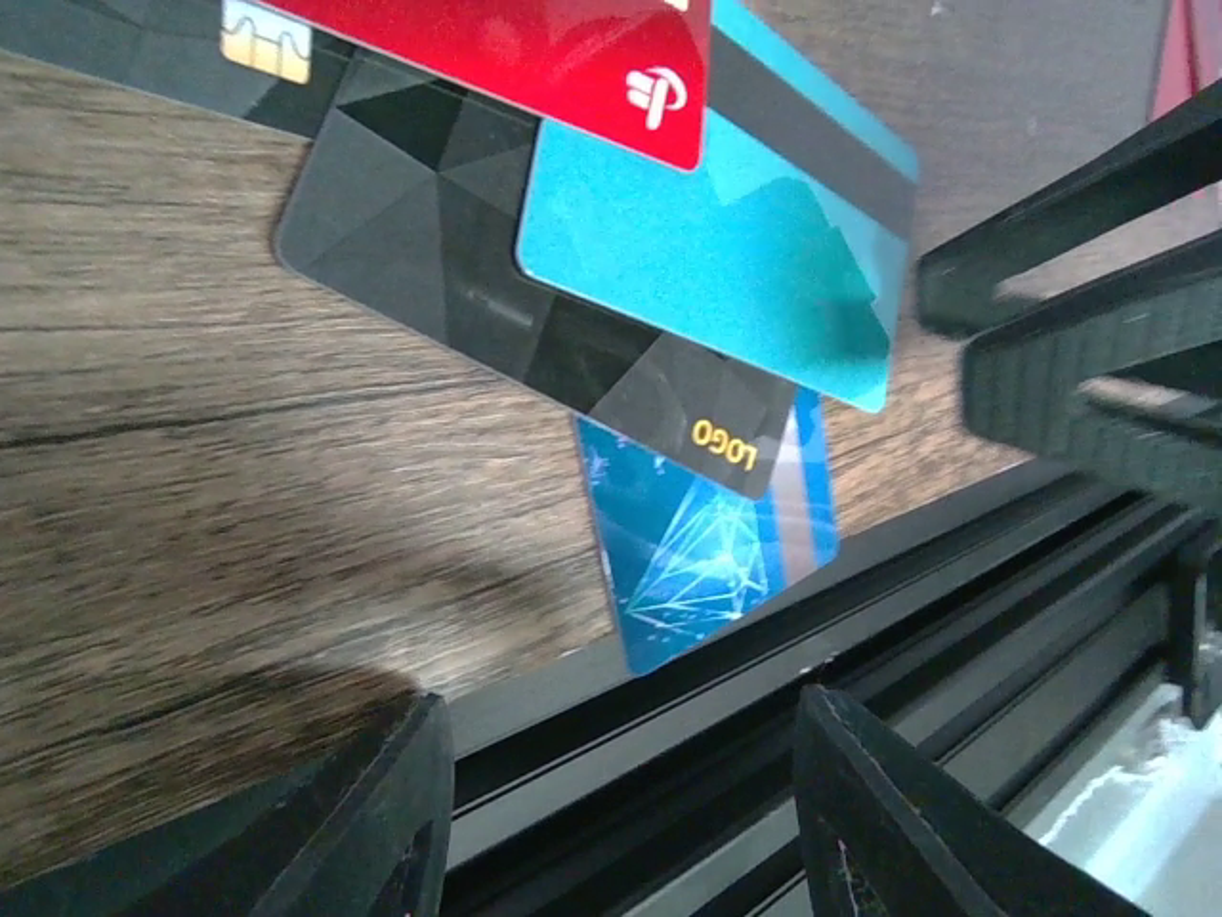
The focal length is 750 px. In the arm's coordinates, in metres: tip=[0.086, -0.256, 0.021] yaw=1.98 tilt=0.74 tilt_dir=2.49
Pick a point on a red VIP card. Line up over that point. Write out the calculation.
Red VIP card: at (613, 67)
Going straight down, the gripper lands at: (526, 683)
Error right in the image ≈ 0.009 m
Error up in the image ≈ 0.088 m
Image right, in the arm's axes = (cos(yaw), sin(yaw)) = (cos(1.98), sin(1.98)) = (-0.398, 0.917)
Image up, in the arm's axes = (-sin(yaw), cos(yaw)) = (-0.917, -0.398)
Move = error right × image right + error up × image up = 0.009 × (-0.398, 0.917) + 0.088 × (-0.917, -0.398) = (-0.084, -0.027) m
New position = tip + move = (0.086, -0.256) + (-0.084, -0.027) = (0.002, -0.283) m
Length of the move = √((-0.084)² + (-0.027)²) = 0.088 m
Lined up already (within 0.02 m)? 0.088 ≥ 0.02, so no
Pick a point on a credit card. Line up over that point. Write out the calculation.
Credit card: at (766, 256)
Going straight down, the gripper lands at: (526, 683)
Error right in the image ≈ 0.042 m
Error up in the image ≈ 0.067 m
Image right, in the arm's axes = (cos(yaw), sin(yaw)) = (cos(1.98), sin(1.98)) = (-0.398, 0.917)
Image up, in the arm's axes = (-sin(yaw), cos(yaw)) = (-0.917, -0.398)
Move = error right × image right + error up × image up = 0.042 × (-0.398, 0.917) + 0.067 × (-0.917, -0.398) = (-0.078, 0.012) m
New position = tip + move = (0.086, -0.256) + (-0.078, 0.012) = (0.008, -0.244) m
Length of the move = √((-0.078)² + 0.012²) = 0.079 m
Lined up already (within 0.02 m)? 0.079 ≥ 0.02, so no
